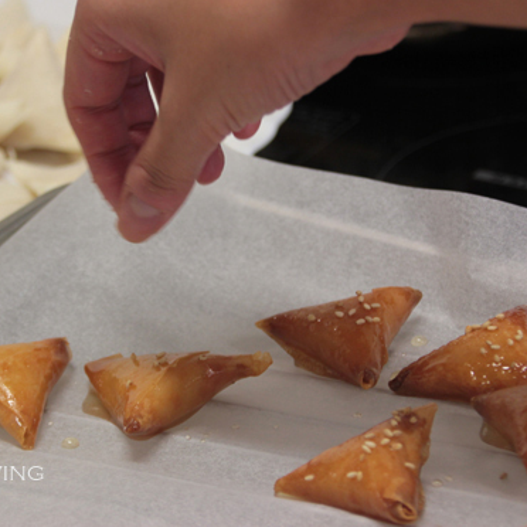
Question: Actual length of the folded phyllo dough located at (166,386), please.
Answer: approx. 68 millimetres

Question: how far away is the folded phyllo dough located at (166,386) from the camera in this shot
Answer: approx. 387 millimetres

